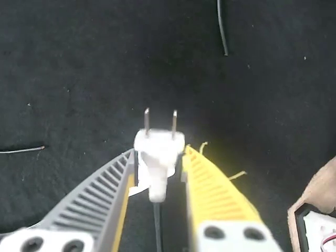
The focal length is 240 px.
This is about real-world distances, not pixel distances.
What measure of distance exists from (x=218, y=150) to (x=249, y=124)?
33 millimetres

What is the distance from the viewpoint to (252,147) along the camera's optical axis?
0.20 meters

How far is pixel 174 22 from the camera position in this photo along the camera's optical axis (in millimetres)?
201

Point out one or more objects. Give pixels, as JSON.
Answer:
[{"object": "white two-prong plug", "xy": [159, 142]}]

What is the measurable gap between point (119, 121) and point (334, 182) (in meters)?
0.19

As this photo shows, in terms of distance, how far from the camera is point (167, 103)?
20.3 centimetres

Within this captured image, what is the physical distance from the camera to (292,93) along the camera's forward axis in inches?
7.85

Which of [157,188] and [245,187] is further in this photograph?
[245,187]

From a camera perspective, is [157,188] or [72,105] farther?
[72,105]

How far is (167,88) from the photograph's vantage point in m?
0.20

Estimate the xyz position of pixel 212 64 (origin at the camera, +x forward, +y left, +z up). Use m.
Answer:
(0.201, -0.043, 0.049)

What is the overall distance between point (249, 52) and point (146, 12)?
3.63 inches

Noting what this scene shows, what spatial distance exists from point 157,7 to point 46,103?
4.91 inches

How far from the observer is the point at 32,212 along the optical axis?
208mm

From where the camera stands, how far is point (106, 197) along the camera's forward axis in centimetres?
9.3

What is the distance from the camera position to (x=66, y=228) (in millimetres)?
78

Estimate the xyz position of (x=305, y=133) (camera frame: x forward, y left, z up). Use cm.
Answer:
(20.0, -11.9, -0.8)

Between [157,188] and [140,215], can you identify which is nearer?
[157,188]
